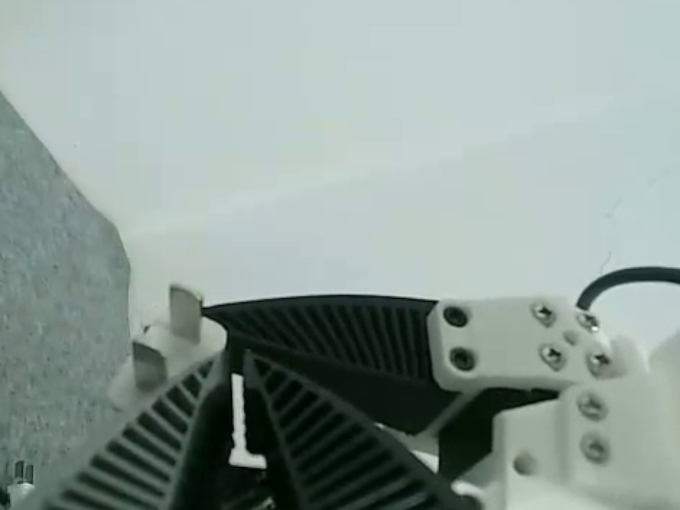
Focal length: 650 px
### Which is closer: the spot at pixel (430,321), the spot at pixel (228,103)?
the spot at pixel (430,321)

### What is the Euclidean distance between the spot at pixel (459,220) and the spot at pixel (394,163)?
89 mm

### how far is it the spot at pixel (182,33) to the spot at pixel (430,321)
415 mm

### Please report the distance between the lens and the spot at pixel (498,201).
646 mm

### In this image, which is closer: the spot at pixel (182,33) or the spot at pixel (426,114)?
the spot at pixel (182,33)

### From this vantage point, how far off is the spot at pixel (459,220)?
650 mm

